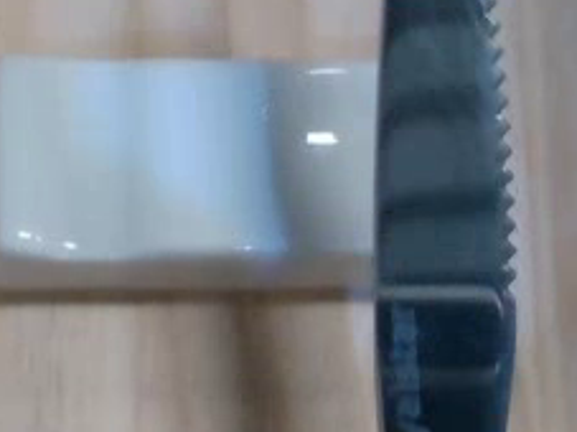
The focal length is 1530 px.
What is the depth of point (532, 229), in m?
0.244
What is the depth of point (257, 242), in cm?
22.3
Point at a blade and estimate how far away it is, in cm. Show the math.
Position in the image: (446, 321)
Edge pixels: (377, 170), (507, 170)
Size in the image = 507 - 377 = 130 px
Physical size ≈ 1.4 cm
Depth = focal length × physical size / size in the image = 1530 × 1.4 / 130 = 16.5 cm
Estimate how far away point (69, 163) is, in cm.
22.2
